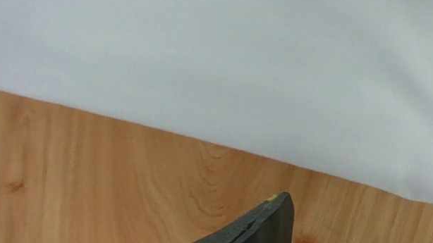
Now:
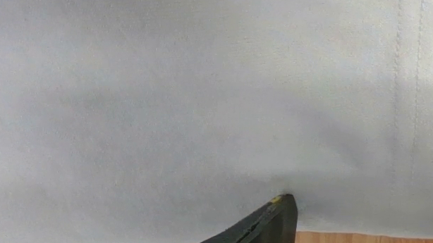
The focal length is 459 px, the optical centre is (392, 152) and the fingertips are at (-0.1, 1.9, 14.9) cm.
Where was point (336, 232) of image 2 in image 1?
[413, 200]
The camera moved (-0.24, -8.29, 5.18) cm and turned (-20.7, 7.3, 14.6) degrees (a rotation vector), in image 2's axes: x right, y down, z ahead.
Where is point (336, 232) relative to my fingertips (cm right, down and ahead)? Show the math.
Same point in image 1: (413, 200)
Lens distortion: small
Without the rotation = (413, 200) rotated by (20.7, -7.3, -14.6) degrees = (344, 33)
Parallax in y = 33 - 232 = -199 px
Pixels from centre = 33 - 152 = -119 px
Depth = (focal length × move down - pixels from centre × move ahead) / parallax = (459 × (-8.29) - (-119) × 5.18) / (-199) = (-3805.11 - (-616.42)) / (-199) = -3188.69 / (-199) = 16.0 cm
Right of the camera = (x - centre x) × depth / focal length = (336 - 392) × 16.0 / 459 = -2.0 cm
Down from the camera = (y - centre y) × depth / focal length = (232 - 152) × 16.0 / 459 = 2.8 cm
From the fingertips = (right, down, depth) - fingertips = (-2.0, 2.8, 16.0) - (-0.1, 1.9, 14.9) = (-1.9, 0.9, 1.1) cm
Is that point where the fingertips would close? maybe
